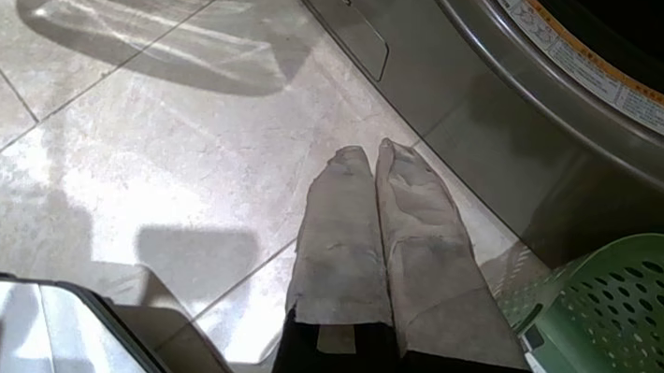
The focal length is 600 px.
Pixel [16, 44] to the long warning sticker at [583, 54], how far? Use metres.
Approximately 0.721 metres.

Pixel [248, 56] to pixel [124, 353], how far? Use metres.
Approximately 0.459 metres.

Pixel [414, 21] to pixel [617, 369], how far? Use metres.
Approximately 0.474 metres.

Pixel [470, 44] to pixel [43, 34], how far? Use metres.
Approximately 0.599 metres.

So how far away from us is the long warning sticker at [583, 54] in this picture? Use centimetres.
Approximately 47.3 centimetres.

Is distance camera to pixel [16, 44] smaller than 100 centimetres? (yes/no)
Yes.

